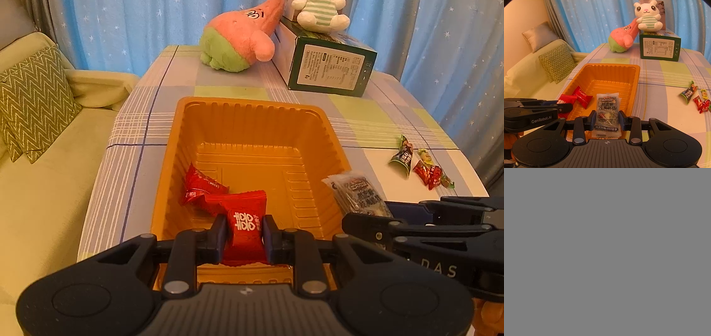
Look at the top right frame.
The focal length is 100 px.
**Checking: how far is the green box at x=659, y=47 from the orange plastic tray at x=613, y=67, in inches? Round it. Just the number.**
10

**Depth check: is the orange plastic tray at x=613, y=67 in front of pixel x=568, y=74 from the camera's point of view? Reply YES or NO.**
YES

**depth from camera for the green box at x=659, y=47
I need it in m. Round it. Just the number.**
0.37

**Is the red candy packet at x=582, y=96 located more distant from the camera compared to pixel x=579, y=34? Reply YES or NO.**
NO

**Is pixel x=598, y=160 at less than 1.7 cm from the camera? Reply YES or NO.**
NO

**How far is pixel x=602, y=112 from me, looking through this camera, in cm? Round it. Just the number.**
14

